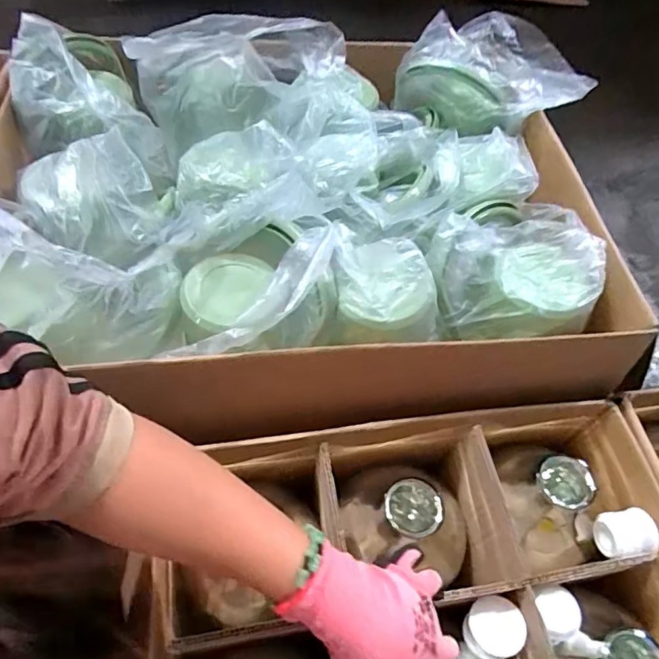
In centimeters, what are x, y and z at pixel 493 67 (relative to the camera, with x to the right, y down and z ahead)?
(20.4, -32.5, 65.9)

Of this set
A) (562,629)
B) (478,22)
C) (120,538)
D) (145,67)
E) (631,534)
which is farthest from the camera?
(478,22)

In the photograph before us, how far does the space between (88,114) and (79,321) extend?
27.5 centimetres

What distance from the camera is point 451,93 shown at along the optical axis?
2.236 feet

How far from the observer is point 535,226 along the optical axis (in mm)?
535

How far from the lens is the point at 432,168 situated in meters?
0.625

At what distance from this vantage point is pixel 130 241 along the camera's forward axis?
1.712 ft

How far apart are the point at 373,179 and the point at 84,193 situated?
30.5 centimetres

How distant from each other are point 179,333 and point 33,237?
15.2 cm

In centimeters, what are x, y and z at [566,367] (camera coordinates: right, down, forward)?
(22.9, 3.8, 50.6)

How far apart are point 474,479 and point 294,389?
195mm

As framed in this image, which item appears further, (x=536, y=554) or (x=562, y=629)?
(x=536, y=554)

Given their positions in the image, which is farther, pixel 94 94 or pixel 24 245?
pixel 94 94

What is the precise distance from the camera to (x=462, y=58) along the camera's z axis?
0.665 m

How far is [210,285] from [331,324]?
0.408 ft

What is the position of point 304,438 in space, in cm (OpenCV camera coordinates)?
(-2.3, 10.0, 47.2)

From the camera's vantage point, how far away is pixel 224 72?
1.910 ft

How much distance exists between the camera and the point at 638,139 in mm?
1329

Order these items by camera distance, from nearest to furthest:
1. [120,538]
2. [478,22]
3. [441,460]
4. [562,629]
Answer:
[120,538], [562,629], [441,460], [478,22]

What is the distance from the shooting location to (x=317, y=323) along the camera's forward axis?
492 millimetres

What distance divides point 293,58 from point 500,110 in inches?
10.93

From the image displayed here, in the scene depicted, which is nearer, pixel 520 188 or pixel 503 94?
pixel 520 188

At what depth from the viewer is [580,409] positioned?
0.513 meters
